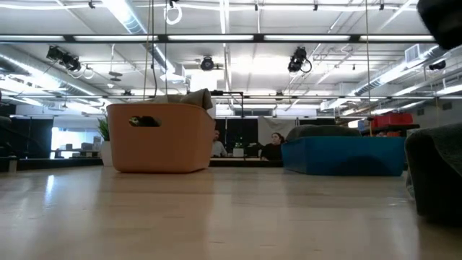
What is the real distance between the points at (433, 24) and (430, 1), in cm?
2.3
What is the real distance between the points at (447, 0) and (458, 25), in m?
0.03
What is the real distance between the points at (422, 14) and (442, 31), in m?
0.03
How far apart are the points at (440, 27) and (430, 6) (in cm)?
2.5
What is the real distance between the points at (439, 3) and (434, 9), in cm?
0.6
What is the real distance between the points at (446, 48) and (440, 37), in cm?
1.6
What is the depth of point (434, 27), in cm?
17.8
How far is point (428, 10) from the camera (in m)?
0.17
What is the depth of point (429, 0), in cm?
16.1
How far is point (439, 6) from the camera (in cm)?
17.9
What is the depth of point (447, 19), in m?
0.18
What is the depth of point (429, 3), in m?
0.16
